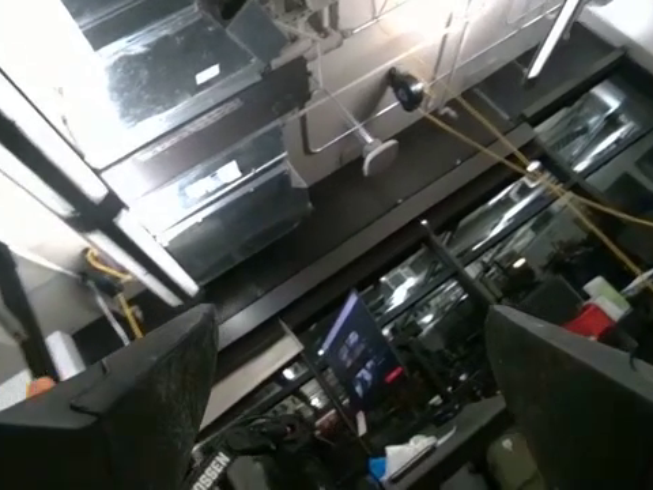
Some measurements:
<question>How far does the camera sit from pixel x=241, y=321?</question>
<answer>3.61 m</answer>
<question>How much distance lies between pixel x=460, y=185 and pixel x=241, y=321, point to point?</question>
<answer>2.27 m</answer>
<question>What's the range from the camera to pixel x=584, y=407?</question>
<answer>0.07 m</answer>
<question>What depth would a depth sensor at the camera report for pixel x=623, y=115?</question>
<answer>4.43 m</answer>
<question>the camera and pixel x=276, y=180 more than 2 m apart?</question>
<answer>yes</answer>
